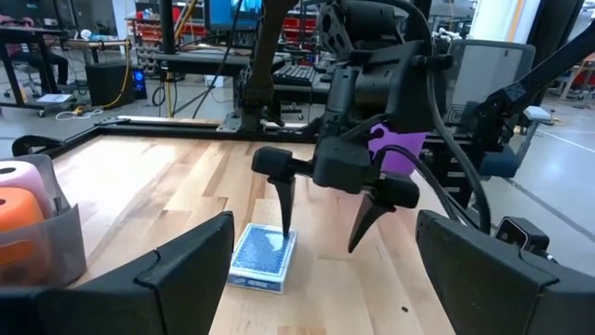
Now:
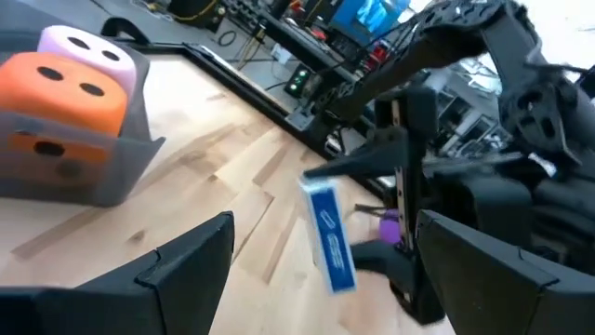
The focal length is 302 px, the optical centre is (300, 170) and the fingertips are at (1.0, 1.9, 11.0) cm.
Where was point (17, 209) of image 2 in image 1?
out of view
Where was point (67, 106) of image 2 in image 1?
out of view
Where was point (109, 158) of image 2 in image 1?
[42, 244]
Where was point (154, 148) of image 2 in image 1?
[75, 213]
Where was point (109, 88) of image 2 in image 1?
[9, 195]
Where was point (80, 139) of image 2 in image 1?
[1, 244]
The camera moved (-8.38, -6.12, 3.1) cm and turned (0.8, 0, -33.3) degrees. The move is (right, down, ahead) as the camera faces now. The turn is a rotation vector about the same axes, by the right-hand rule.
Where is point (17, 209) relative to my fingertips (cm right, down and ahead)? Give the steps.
In image 1: out of view, so can't triangulate
Depth by eye ~ 22.7 cm
Right of the camera ~ -21.6 cm
Down from the camera ~ 3.0 cm
From the fingertips = (right, down, depth) - fingertips = (-21.6, 3.0, 22.7) - (1.0, 1.9, 11.0) = (-22.6, 1.1, 11.7) cm
Between the fingers? no
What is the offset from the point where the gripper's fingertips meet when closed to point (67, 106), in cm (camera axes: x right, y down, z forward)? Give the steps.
In image 1: out of view, so can't triangulate
Depth by eye ~ 21.9 cm
Right of the camera ~ -17.1 cm
Down from the camera ~ -4.7 cm
From the fingertips = (right, down, depth) - fingertips = (-17.1, -4.7, 21.9) - (1.0, 1.9, 11.0) = (-18.1, -6.6, 10.9) cm
Between the fingers? no
